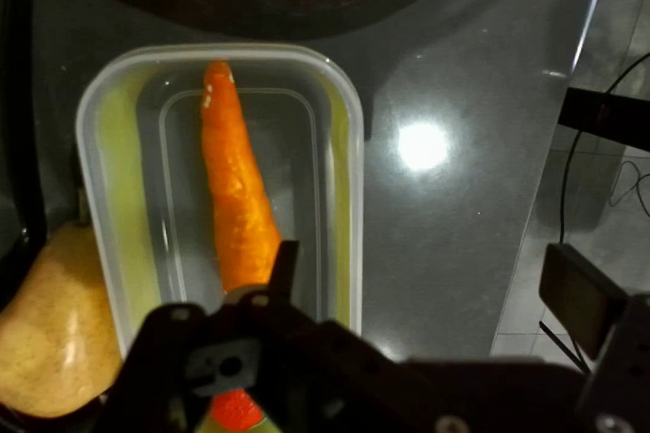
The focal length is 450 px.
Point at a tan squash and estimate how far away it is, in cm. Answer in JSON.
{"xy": [49, 360], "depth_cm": 21.3}
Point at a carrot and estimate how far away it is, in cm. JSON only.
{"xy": [246, 229], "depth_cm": 22.4}
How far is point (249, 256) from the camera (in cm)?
22.6
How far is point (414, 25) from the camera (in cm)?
24.4
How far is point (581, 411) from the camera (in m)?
0.072
